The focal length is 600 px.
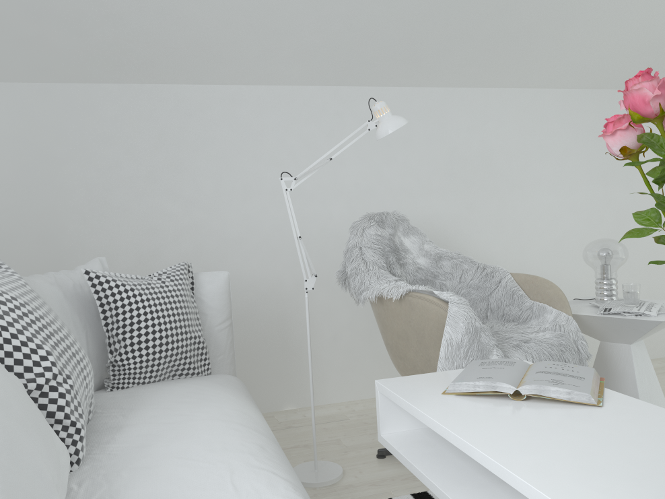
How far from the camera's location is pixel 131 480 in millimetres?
1153

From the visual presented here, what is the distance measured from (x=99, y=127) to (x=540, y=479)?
2458 mm

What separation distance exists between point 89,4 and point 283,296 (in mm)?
1541

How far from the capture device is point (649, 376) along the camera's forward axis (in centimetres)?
244

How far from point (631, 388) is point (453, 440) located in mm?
1565

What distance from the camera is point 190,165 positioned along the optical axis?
2.85 meters

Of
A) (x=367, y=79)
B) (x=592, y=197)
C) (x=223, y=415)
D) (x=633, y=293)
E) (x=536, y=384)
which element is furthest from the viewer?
(x=592, y=197)

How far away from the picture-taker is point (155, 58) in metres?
2.66

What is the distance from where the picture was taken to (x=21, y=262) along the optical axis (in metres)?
2.65

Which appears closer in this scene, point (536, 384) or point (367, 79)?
point (536, 384)

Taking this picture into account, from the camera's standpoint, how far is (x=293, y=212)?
2.15 meters

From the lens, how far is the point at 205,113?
2.86m

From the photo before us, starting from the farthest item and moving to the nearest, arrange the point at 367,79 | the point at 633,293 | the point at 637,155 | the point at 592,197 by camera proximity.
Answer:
the point at 592,197
the point at 367,79
the point at 633,293
the point at 637,155

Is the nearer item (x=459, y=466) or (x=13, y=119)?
(x=459, y=466)

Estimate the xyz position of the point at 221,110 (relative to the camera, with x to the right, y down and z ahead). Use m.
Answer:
(-0.54, -0.67, 2.88)

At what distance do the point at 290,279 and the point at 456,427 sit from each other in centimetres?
190

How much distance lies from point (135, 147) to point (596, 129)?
256cm

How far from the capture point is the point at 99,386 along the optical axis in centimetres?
184

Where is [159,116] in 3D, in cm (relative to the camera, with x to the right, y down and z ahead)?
(-82, -62, 280)

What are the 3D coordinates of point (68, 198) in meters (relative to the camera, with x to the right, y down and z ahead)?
(-1.20, -0.23, 2.70)

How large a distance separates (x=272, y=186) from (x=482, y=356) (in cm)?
149

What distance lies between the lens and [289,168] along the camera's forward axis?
2985mm

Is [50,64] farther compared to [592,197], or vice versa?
[592,197]
